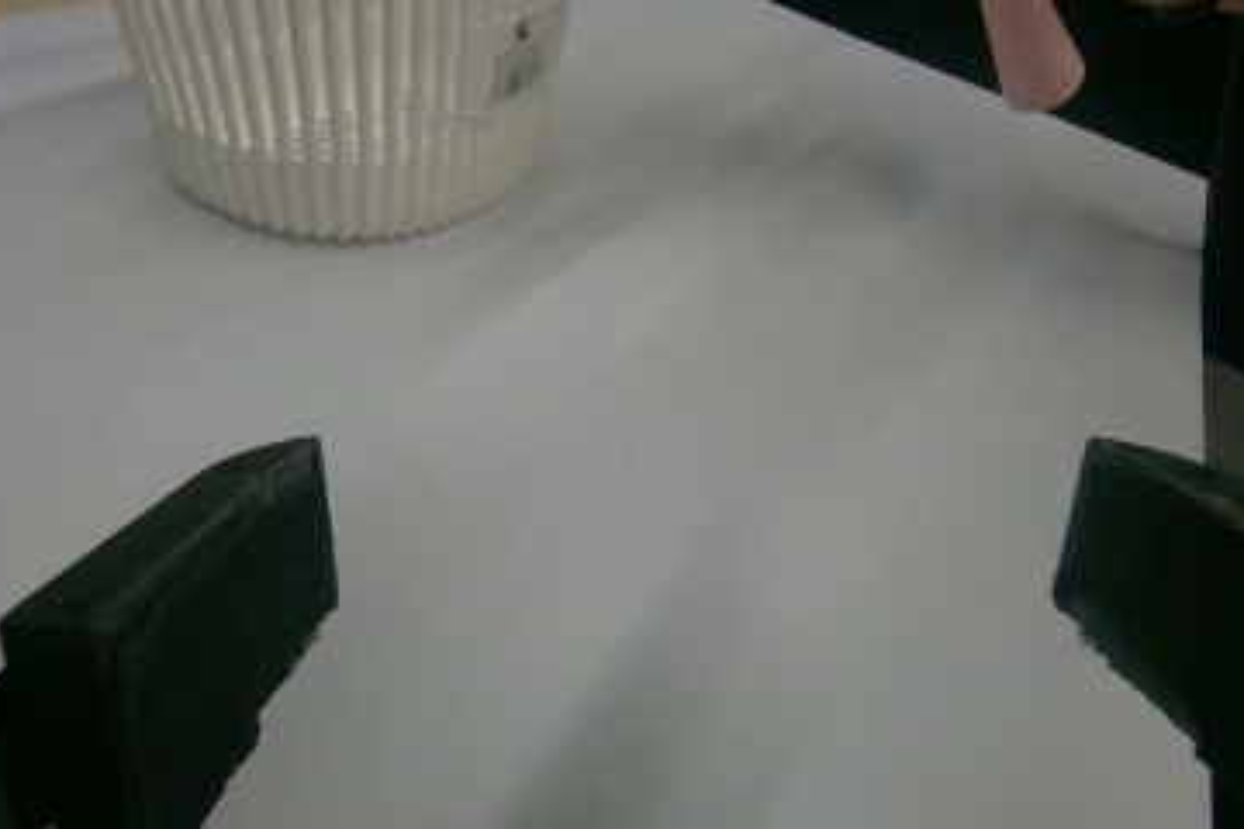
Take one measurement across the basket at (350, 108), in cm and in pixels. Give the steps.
Actual span ≈ 13.0 cm
Edges: (153, 120), (547, 120)
Apparent span = 547 − 153 = 394 px
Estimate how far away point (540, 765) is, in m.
0.158
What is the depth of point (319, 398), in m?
0.213
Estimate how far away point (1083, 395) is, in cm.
29.2
